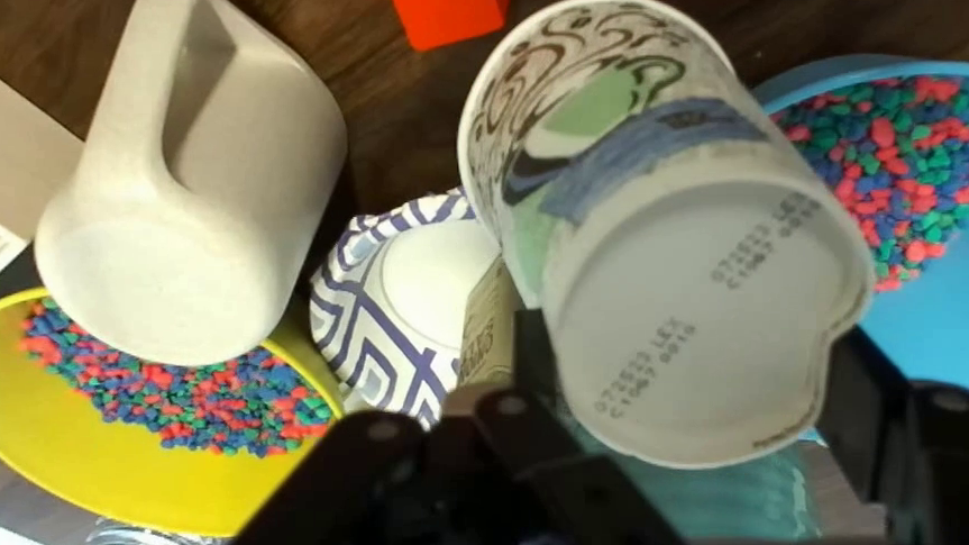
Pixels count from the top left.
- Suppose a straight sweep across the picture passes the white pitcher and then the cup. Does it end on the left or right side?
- Right
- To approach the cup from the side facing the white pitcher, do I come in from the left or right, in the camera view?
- Left
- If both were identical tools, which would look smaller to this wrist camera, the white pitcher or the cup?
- The white pitcher
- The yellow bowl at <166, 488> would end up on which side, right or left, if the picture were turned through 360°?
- Left
